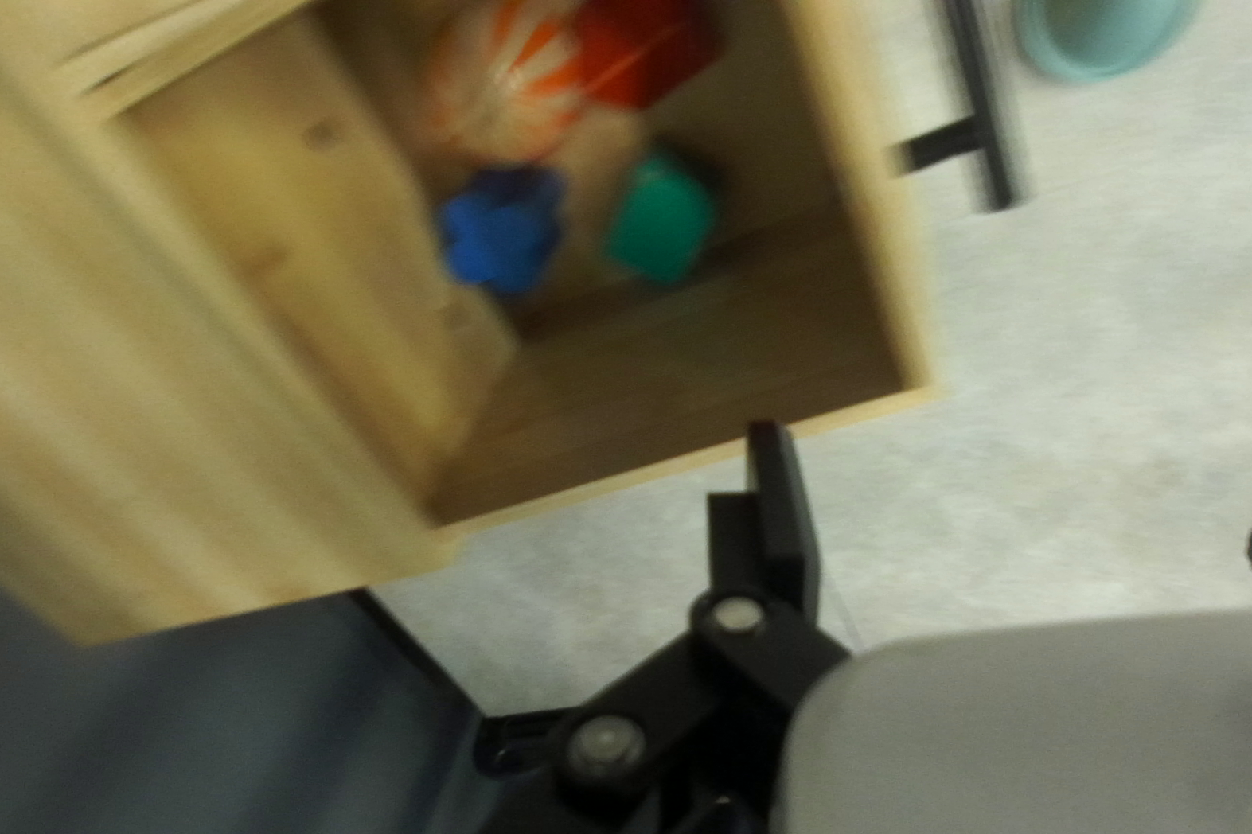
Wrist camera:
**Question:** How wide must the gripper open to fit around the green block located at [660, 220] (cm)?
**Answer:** Just about 3.5cm.

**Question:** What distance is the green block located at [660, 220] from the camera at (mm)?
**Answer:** Maybe 325mm.

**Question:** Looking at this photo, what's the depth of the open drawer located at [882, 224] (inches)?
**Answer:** Roughly 8.0in.

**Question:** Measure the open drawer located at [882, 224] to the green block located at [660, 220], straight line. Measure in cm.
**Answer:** Approximately 14.1cm.

